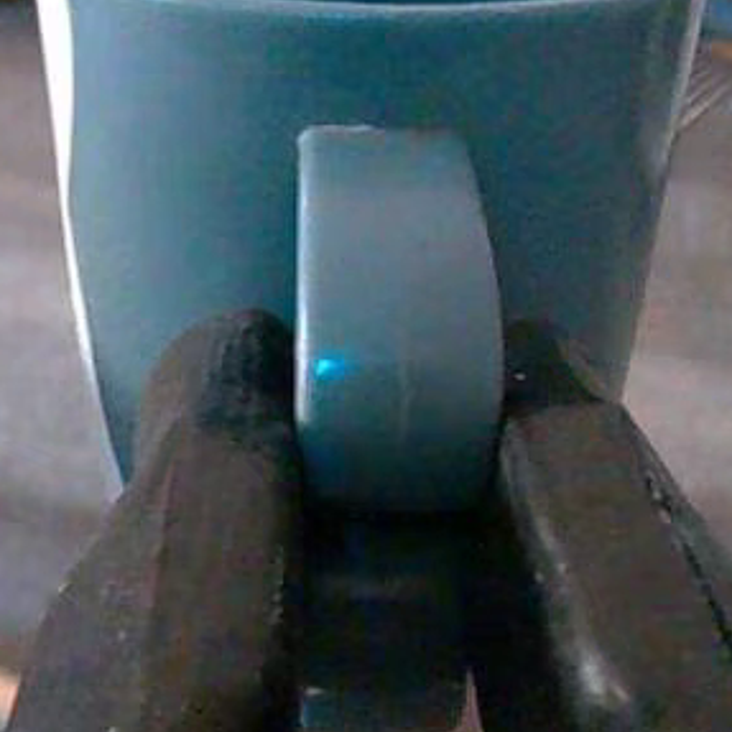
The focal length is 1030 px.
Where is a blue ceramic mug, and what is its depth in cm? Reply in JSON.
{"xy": [373, 121], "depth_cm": 9.7}
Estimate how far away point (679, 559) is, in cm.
6.3
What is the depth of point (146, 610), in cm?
6.1
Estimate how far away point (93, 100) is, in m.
0.113
